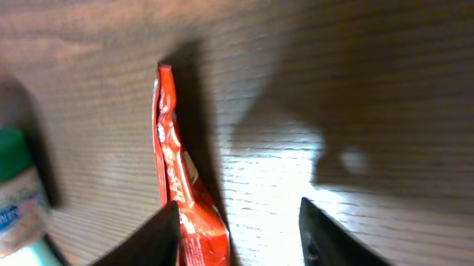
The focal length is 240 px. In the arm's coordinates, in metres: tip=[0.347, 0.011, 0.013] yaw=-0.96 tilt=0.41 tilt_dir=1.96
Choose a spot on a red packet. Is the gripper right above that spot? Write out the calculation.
Red packet: pixel (204, 250)
Where the gripper would land: (255, 186)
Offset right in the image ≈ -0.025 m
Offset up in the image ≈ -0.041 m
Image right, in the arm's axes = (cos(yaw), sin(yaw)) = (cos(-0.96), sin(-0.96)) = (0.574, -0.819)
Image up, in the arm's axes = (-sin(yaw), cos(yaw)) = (0.819, 0.574)
Move = offset right · image right + offset up · image up = -0.025 · (0.574, -0.819) + (-0.041) · (0.819, 0.574) = (-0.048, -0.003) m
New position = tip + move = (0.347, 0.011) + (-0.048, -0.003) = (0.299, 0.008) m
Distance to move = √((-0.048)² + (-0.003)²) = 0.048 m
Lined up (within 0.02 m)? 0.048 ≥ 0.02, so no
